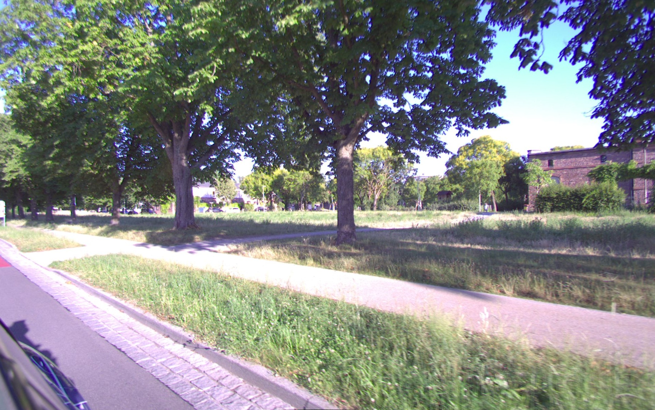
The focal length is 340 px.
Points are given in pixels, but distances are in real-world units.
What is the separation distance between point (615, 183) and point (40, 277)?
34554mm

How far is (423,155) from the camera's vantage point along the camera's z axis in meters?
11.1

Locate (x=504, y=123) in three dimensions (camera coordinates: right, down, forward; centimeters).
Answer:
(386, -166, 720)

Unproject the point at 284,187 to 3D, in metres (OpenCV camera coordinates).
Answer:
(-6.09, -2.62, 54.51)

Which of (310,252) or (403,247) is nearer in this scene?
(310,252)

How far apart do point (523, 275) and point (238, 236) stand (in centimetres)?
1235

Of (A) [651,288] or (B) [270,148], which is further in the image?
(B) [270,148]

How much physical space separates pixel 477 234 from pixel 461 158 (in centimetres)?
3331

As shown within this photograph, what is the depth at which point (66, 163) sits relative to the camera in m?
23.1

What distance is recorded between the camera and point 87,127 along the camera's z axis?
20782 mm

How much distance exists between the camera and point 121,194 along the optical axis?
920 inches

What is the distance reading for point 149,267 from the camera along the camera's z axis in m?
8.92

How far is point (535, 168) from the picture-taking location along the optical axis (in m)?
35.6

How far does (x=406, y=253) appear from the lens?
28.6 feet

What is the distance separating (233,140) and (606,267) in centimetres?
1597

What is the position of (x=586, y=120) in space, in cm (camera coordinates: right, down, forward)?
(574, -175, 740)

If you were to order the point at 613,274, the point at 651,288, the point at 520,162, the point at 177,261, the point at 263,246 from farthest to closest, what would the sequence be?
1. the point at 520,162
2. the point at 263,246
3. the point at 177,261
4. the point at 613,274
5. the point at 651,288

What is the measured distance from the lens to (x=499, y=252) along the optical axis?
363 inches

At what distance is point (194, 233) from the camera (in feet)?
52.7

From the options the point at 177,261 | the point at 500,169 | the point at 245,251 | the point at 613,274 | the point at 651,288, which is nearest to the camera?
the point at 651,288

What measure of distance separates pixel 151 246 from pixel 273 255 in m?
7.28

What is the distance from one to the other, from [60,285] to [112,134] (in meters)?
16.6

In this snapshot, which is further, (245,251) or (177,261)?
(245,251)
